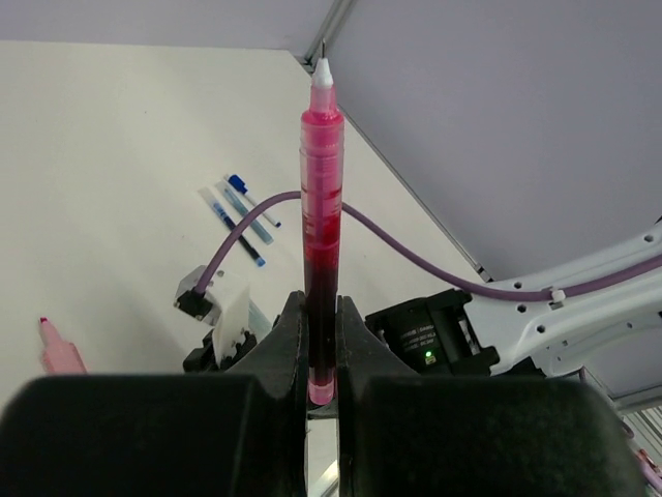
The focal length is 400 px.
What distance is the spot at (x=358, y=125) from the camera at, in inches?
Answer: around 38.3 in
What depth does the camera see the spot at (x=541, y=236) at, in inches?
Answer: around 31.8 in
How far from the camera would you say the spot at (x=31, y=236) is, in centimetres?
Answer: around 42.4 cm
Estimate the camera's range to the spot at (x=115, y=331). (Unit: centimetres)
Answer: around 41.4 cm
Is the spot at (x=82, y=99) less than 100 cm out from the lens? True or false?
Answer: true
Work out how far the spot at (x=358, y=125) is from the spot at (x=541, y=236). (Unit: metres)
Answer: around 0.481 m
